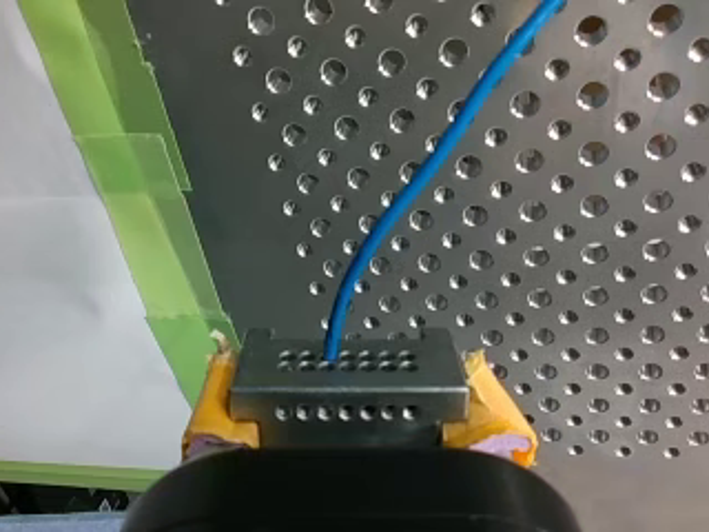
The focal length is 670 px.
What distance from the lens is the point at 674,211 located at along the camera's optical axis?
0.767 feet

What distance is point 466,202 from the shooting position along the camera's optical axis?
0.813 feet

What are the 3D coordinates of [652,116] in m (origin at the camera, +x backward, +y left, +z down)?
(-0.216, -0.094, -0.047)

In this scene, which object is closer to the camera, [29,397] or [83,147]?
[83,147]

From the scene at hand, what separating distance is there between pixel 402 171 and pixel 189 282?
0.383 ft

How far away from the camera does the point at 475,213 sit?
0.830 ft

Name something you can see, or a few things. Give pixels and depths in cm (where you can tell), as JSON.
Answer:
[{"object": "green tape", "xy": [138, 222], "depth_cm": 28.8}, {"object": "blue cable", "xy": [417, 189]}]

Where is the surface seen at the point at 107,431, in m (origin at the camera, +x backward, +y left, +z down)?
(-0.398, 0.149, 0.100)

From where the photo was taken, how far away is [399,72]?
8.78 inches

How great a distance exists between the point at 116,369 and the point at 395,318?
0.543ft

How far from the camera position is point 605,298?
0.861 ft

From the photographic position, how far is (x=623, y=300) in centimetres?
26.0

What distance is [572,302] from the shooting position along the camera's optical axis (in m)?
0.27

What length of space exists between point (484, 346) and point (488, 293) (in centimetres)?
2.8

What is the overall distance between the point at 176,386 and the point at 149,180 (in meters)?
0.13

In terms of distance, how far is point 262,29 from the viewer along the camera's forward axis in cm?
22.4

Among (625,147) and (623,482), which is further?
(623,482)

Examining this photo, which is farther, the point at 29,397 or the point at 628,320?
the point at 29,397
